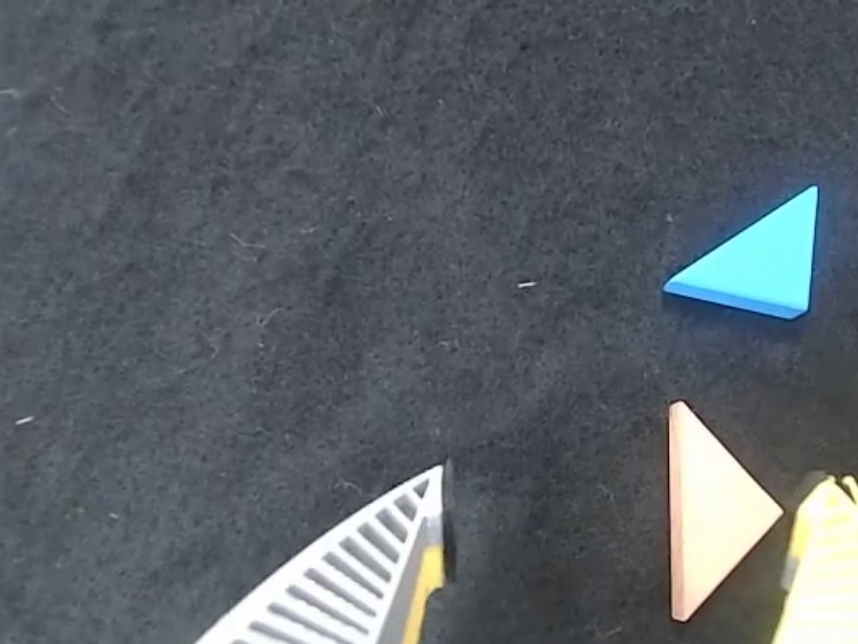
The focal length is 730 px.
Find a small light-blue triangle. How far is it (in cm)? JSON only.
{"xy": [758, 259], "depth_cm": 17.6}
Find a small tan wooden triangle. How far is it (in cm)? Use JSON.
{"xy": [710, 509], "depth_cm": 16.4}
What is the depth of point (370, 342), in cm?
16.8
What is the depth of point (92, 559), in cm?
15.3
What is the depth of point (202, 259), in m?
0.167
